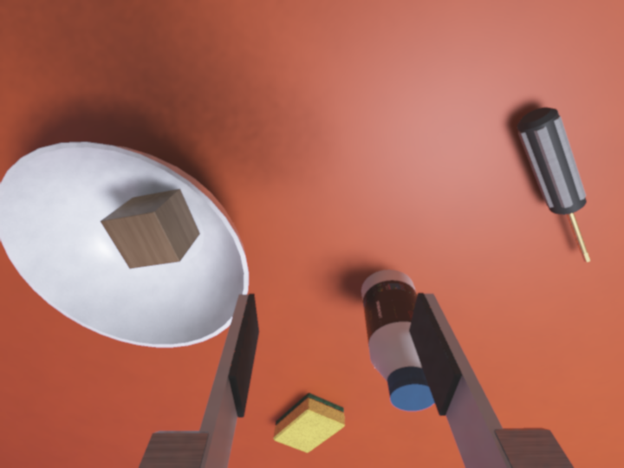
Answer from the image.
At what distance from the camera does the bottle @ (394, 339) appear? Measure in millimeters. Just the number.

214

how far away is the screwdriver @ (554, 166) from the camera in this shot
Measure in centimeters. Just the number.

20.0

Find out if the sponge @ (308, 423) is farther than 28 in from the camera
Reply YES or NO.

NO

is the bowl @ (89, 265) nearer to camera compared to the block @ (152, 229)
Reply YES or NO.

NO

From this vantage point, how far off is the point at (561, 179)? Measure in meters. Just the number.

0.204

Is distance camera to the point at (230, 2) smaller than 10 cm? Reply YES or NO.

NO

